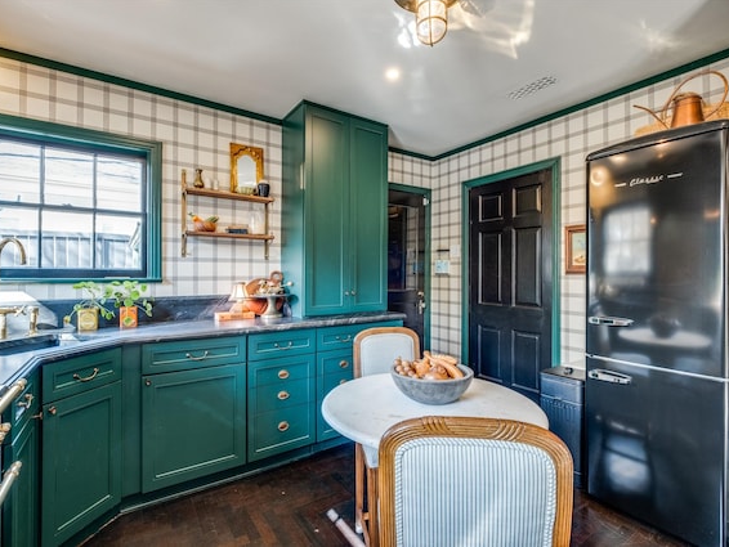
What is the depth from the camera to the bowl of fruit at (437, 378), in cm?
146.6
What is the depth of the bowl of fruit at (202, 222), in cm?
282.9
